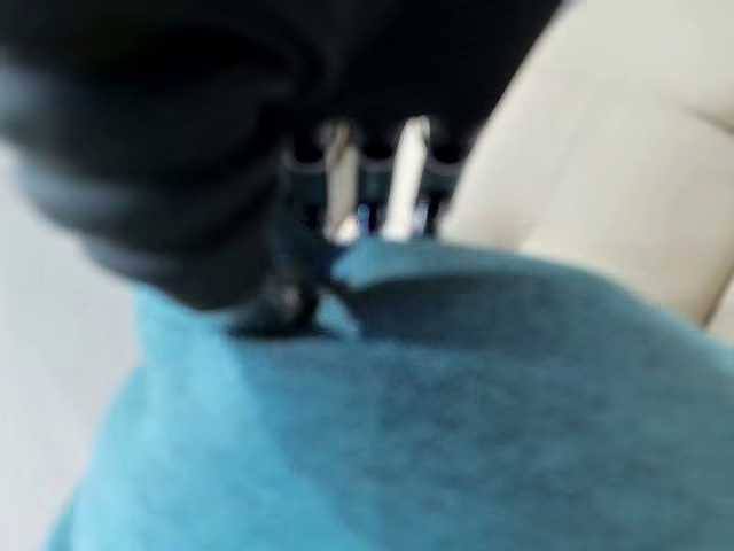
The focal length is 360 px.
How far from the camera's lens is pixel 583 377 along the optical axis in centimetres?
8.6

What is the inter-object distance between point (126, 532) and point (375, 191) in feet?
0.406

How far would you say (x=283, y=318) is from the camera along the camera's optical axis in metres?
0.091

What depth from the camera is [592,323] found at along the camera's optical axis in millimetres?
93

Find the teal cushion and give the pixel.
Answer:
[436, 413]

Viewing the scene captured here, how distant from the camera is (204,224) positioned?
61 millimetres

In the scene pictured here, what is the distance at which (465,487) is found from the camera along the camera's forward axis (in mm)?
79

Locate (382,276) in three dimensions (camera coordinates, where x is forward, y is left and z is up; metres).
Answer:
(0.097, -0.009, 0.005)

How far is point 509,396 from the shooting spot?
3.34 inches

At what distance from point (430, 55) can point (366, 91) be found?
0.043ft

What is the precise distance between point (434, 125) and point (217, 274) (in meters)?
0.060

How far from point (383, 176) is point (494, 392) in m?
0.072

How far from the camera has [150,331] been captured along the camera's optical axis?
0.304 feet

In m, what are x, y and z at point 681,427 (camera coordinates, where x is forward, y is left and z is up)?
(0.083, -0.076, -0.031)

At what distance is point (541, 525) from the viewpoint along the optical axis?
0.076 meters
